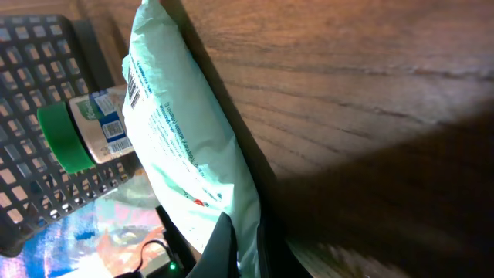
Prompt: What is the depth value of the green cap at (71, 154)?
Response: approx. 21.0 cm

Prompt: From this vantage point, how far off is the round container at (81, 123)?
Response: approx. 21.2 cm

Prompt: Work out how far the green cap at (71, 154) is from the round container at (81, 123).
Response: approx. 2.7 cm

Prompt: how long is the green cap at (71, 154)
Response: approx. 6.1 cm

